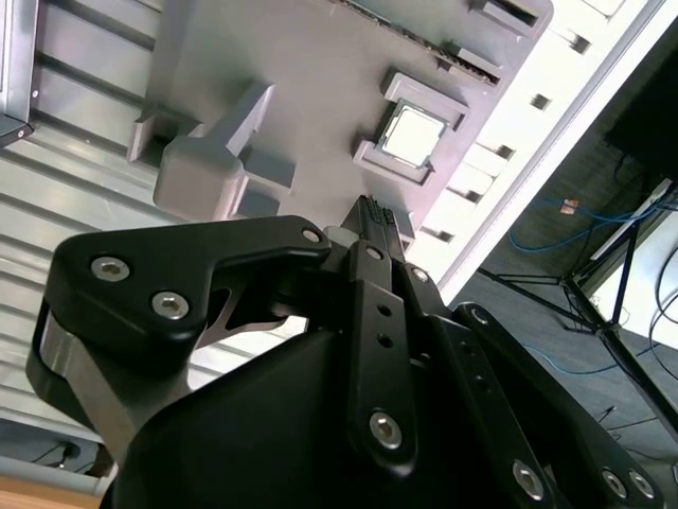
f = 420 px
1. Which has the lower depth value, the surface at (281, 391) or the surface at (273, 33)?
The surface at (281, 391)
2. The surface at (273, 33) to the surface at (534, 160), how far (inches)?
8.1 inches
3. Estimate the distance that separates the surface at (281, 391) and the surface at (250, 439). Give it in inches.
0.4 inches
4. Can you tell how far the surface at (250, 439) is from the camera (inches)?
2.4 inches
